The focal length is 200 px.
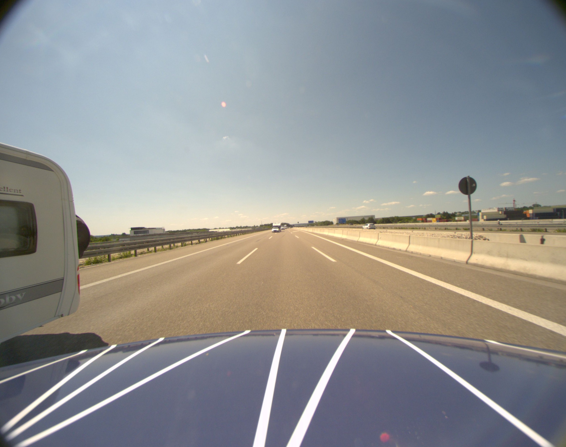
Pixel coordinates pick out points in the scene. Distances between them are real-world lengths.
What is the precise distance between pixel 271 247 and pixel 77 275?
13067 mm

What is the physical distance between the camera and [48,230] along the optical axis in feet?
8.57

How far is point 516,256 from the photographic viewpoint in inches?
219

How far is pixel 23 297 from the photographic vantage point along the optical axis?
2.32 meters

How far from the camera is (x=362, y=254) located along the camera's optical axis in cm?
1096

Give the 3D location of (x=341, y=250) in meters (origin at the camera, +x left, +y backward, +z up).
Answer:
(-3.73, -12.95, -1.71)

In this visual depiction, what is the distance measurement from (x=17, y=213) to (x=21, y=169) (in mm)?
510

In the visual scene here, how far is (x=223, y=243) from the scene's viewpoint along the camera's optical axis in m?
22.2

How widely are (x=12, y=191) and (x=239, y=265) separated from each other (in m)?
7.05

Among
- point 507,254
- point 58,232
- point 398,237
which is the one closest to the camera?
point 58,232

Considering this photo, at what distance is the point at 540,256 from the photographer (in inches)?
198

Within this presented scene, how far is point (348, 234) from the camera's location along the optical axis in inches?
813

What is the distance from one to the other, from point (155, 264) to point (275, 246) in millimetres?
8353

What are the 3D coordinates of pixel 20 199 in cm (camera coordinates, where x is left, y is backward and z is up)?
(300, -236, 27)

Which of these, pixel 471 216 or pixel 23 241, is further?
pixel 471 216

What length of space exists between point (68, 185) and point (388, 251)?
12.8 metres

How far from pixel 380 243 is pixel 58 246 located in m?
14.4

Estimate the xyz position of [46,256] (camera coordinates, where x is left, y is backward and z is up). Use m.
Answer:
(3.01, -2.61, -0.42)

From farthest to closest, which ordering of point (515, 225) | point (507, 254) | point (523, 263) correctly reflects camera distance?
point (515, 225) → point (507, 254) → point (523, 263)

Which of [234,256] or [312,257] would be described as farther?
[234,256]

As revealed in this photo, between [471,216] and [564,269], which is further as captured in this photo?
[471,216]

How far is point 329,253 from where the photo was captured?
11.8 m

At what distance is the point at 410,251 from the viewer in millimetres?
10167
